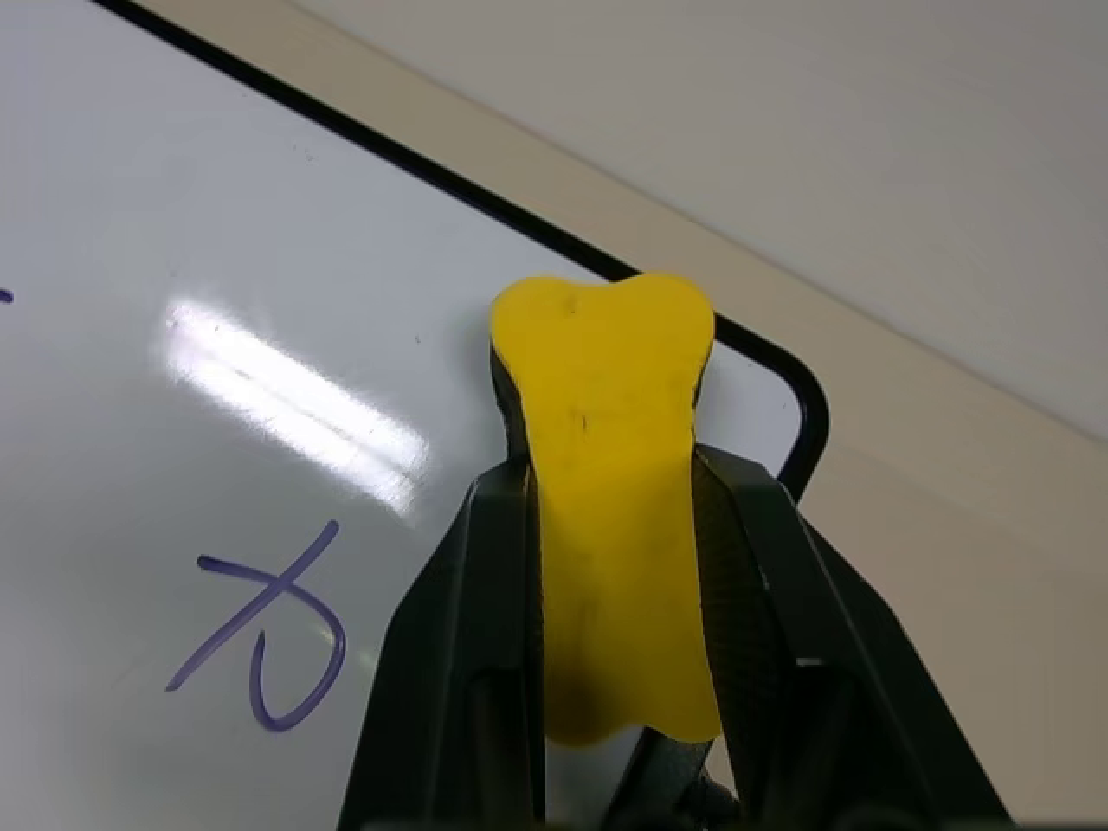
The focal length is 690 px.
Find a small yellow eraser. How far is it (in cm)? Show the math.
Location: (606, 362)
Opposite edges: (601, 286), (614, 730)
Apparent size = √((614 − 601)² + (730 − 286)²) = 444 px
True size ≈ 6.7 cm
Depth = focal length × true size ÷ apparent size = 690 × 6.7 ÷ 444 = 10.4 cm
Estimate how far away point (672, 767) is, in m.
0.11
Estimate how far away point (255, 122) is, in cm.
14.3
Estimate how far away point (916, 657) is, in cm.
6.5
